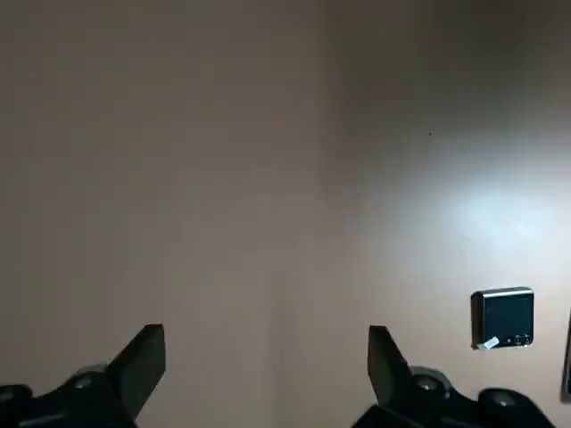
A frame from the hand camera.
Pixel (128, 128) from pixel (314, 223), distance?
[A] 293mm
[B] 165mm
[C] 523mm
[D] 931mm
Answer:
A
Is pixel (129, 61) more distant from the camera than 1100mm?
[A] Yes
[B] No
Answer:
B
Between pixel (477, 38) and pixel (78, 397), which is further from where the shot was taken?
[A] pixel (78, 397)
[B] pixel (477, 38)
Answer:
B
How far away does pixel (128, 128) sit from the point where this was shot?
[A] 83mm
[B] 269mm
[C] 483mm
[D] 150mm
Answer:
C
